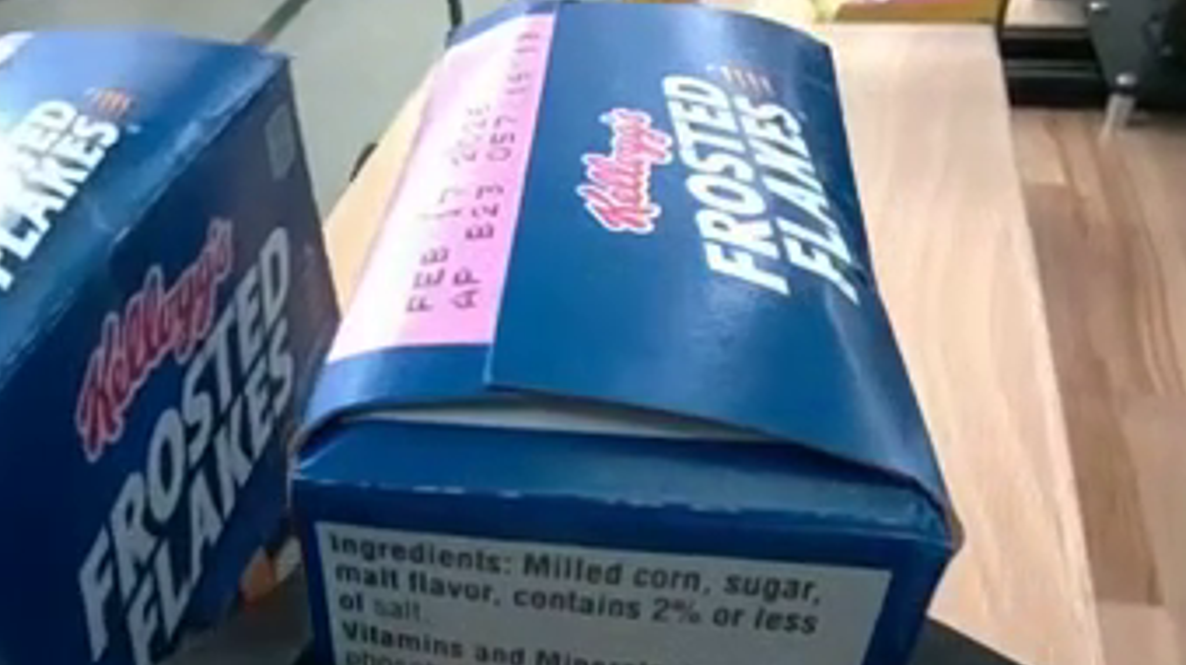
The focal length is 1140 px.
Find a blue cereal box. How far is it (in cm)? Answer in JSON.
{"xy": [627, 537], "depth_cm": 7.1}
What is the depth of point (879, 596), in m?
0.07
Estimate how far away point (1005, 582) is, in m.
0.21
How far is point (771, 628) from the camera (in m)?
0.07
